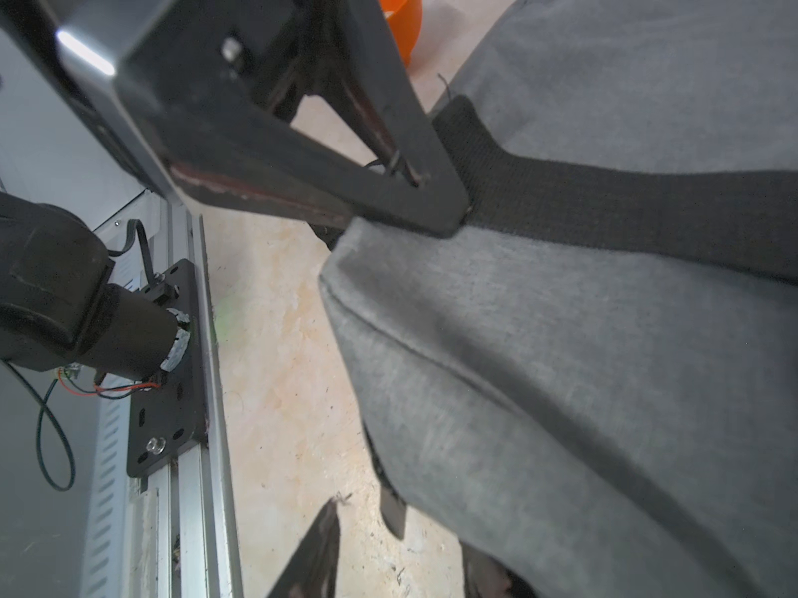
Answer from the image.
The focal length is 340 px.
What's the gripper-frame vertical offset between the gripper's line and the black webbing located at (794, 227)?
a) 67 millimetres down b) 67 millimetres up
b
lateral offset of the black webbing located at (794, 227) from the gripper fingers?
a) 101 millimetres right b) 101 millimetres left
a
How far must the end effector move forward until its tips are level with the black webbing located at (794, 227)?
a) 13 millimetres b) 25 millimetres c) 7 millimetres d) 4 millimetres
b
